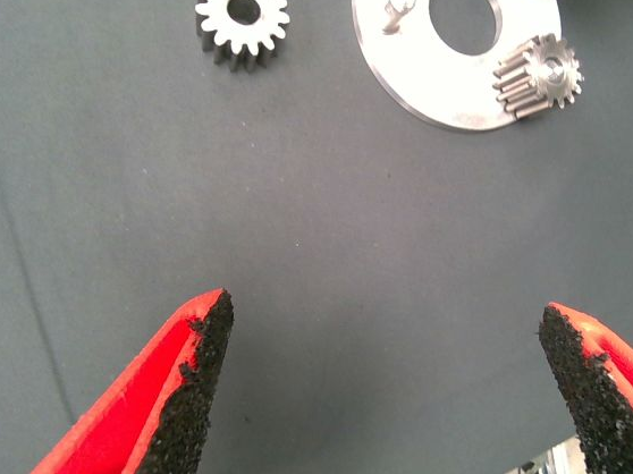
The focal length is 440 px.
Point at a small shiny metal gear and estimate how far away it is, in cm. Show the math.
Location: (254, 24)
Edges: (196, 21), (288, 15)
Apparent size = sqrt((288 - 196)^2 + (21 - 15)^2) = 92 px
Physical size: about 4.2 cm
Depth = focal length * physical size / apparent size = 440 * 4.2 / 92 = 20.1 cm
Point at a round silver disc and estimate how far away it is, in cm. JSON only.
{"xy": [444, 84], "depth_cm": 24.8}
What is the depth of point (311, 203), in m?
0.23
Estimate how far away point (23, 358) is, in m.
0.18
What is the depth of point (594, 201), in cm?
28.3
